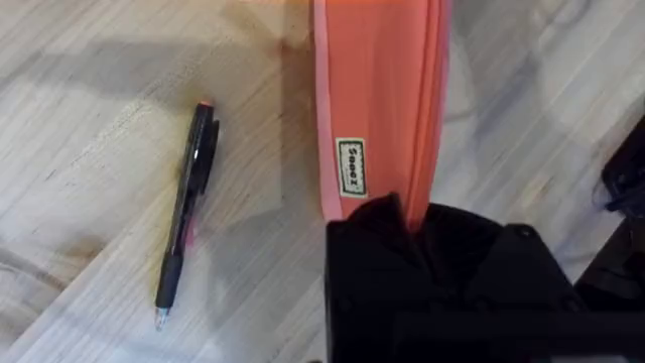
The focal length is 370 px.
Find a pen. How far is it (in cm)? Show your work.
Location: (185, 214)
Opposite edges: (163, 323), (210, 105)
Size in pixels = √((210 - 163)² + (323 - 105)²) = 223 px
True size ≈ 14.2 cm
Distance from the camera = focal length × true size / size in pixels = 370 × 14.2 / 223 = 23.6 cm
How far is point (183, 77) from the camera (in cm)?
22.3
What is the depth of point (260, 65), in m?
0.237
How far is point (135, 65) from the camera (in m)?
0.213
